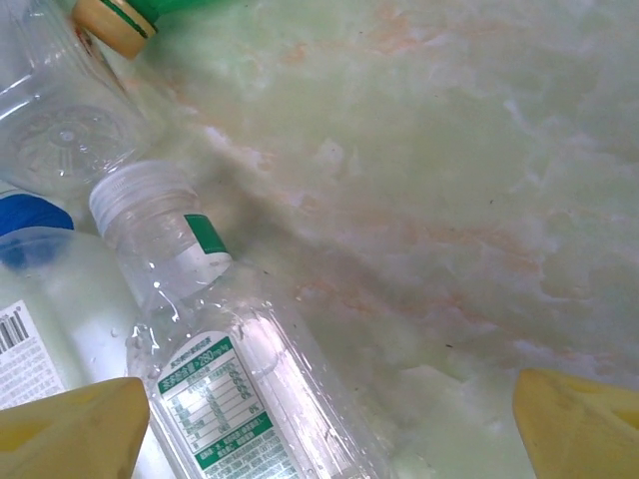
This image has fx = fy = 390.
Which way would a fan aimed from the blue-capped bottle at (30, 225) at the green label at (220, 369) push the air, right or left as seen by the camera?
A. right B. left
A
Picture this frame reflected across its horizontal center line. On which side of the blue-capped bottle at (30, 225), right or left, does the green label at (220, 369) land?
A. left B. right
B
With y measured upward from the image's bottom edge, is the y of the green label at (220, 369) greater than the y of the blue-capped bottle at (30, 225)?
A. no B. yes
A
Tearing strips off a print of this image starting at its top, which of the green label at (220, 369) or the blue-capped bottle at (30, 225) is torn away first?
A. the blue-capped bottle B. the green label
A
